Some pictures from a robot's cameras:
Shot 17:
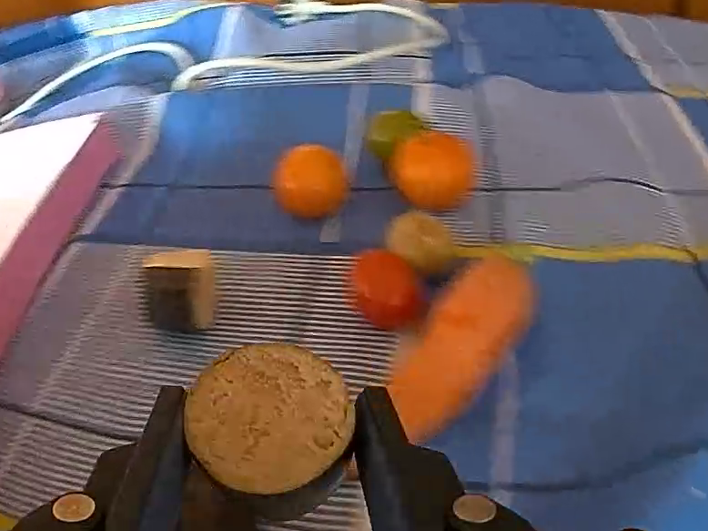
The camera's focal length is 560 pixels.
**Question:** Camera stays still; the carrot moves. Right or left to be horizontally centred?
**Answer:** left

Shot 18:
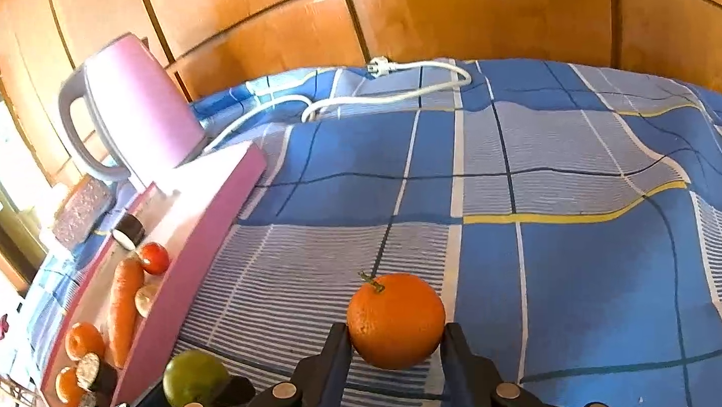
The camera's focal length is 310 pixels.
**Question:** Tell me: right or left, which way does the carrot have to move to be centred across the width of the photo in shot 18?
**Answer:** right

